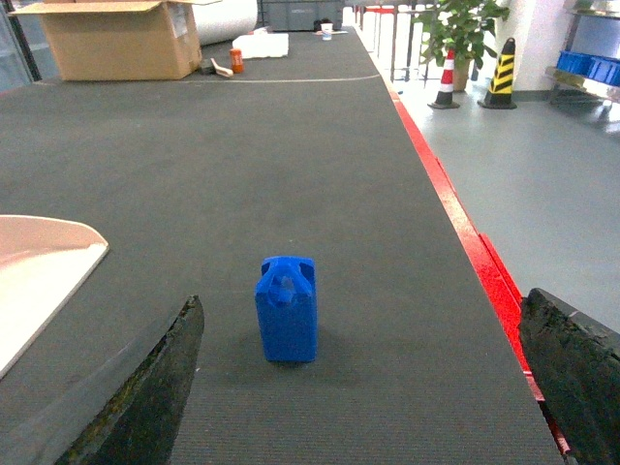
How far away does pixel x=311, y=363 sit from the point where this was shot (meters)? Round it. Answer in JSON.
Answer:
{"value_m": 0.34}
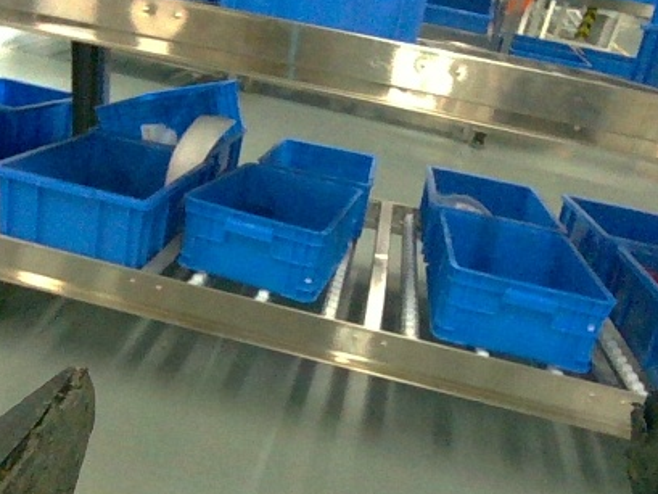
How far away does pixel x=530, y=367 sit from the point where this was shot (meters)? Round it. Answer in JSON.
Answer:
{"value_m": 1.28}
